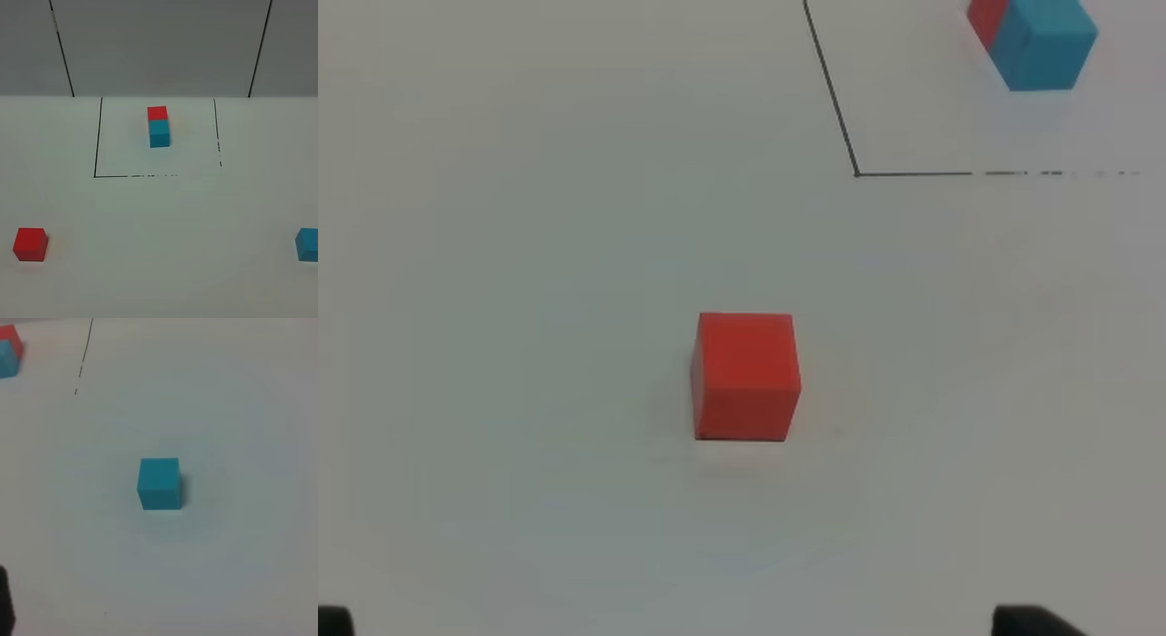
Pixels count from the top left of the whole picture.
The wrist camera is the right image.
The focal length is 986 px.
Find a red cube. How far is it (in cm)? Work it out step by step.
Pixel: (746, 375)
Edge pixels: (746, 313), (746, 440)
Apparent size = 440 - 313 = 127 px
Real size ≈ 5.1 cm
Distance from the camera = focal length · real size / apparent size = 986 · 5.1 / 127 = 39.6 cm
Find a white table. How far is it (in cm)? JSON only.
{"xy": [414, 324], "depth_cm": 43.3}
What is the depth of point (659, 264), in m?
0.47
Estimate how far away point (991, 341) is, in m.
0.45
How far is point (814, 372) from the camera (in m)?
0.43
